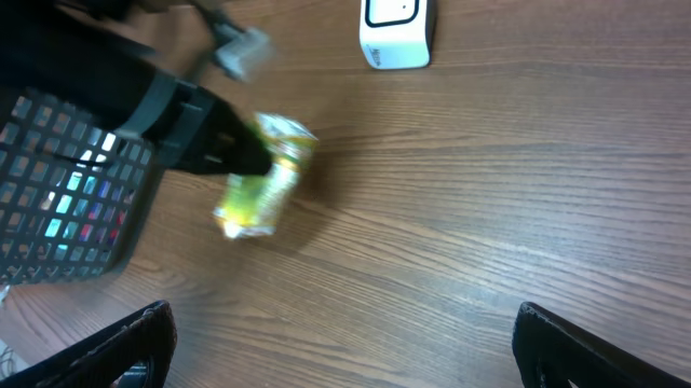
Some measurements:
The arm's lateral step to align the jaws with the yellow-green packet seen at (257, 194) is 3.4 inches to the left.
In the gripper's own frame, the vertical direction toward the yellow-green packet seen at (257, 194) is down.
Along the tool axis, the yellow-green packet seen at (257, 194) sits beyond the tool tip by 9.8 inches.
